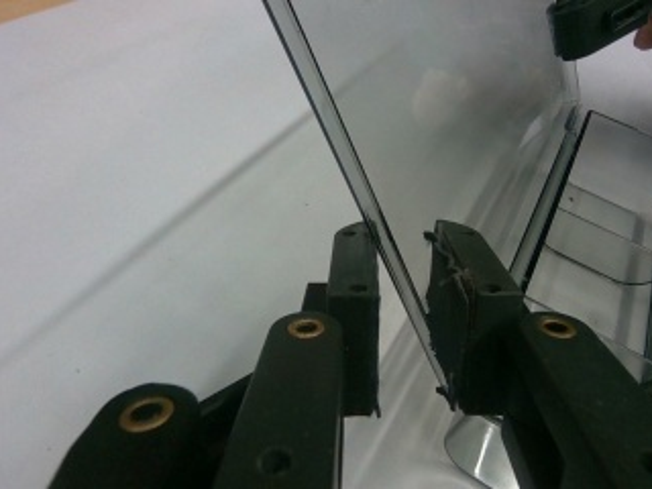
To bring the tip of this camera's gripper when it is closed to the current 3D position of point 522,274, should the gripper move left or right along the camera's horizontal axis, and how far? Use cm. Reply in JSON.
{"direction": "right", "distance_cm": 4.4}

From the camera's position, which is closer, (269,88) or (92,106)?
(92,106)

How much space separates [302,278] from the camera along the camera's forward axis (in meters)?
0.191

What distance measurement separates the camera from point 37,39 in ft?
0.930

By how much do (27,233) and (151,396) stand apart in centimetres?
16.6

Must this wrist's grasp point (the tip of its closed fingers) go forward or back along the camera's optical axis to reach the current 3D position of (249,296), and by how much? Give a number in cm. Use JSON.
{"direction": "forward", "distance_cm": 7.0}

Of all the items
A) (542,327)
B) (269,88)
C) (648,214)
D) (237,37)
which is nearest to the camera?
(542,327)

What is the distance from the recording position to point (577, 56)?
7.73 inches

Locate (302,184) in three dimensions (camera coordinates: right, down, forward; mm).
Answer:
(-11, -31, 227)

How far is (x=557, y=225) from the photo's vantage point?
0.656 ft

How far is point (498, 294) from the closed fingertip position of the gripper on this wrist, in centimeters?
4.0

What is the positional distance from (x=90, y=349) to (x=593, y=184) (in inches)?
10.10

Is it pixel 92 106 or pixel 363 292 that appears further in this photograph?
pixel 92 106

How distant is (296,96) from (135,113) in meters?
0.091

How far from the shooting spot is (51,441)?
144mm

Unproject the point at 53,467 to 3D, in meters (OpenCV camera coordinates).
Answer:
(-0.082, 0.068, 0.140)

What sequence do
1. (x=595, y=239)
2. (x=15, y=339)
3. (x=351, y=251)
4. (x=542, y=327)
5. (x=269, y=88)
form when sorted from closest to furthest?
(x=542, y=327), (x=351, y=251), (x=15, y=339), (x=595, y=239), (x=269, y=88)

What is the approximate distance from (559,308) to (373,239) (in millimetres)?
131

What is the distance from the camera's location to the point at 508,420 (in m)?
0.073

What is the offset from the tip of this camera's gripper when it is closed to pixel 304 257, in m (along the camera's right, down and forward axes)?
(-0.028, -0.002, 0.085)

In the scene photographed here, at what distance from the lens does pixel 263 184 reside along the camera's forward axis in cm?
22.4

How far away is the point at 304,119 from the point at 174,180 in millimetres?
85

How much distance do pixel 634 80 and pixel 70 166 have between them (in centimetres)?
40.1

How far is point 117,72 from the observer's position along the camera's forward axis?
0.272 metres

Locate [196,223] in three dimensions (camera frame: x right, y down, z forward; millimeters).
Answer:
(-58, -10, 205)

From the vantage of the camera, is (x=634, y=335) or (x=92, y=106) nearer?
(x=634, y=335)

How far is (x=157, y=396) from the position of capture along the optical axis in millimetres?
63
